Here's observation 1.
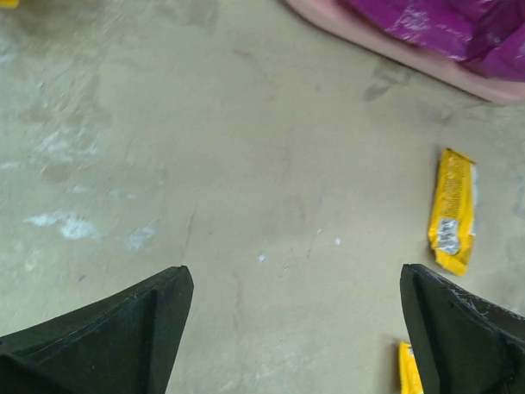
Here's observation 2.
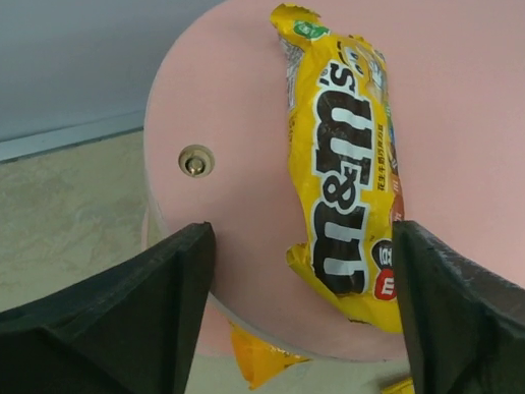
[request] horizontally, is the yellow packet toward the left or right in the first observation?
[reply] right
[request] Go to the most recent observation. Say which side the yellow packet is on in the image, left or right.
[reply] right
